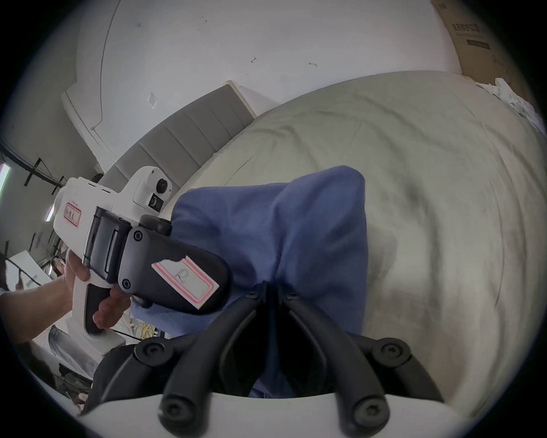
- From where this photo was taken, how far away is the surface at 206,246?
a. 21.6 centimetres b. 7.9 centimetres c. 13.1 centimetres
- c
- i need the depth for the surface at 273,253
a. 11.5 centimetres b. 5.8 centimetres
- a
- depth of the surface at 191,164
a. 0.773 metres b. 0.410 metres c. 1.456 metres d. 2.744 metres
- a
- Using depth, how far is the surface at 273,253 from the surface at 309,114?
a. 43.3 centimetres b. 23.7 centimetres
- a
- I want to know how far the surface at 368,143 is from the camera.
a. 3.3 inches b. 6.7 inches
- b
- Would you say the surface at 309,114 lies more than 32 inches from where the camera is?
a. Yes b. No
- b
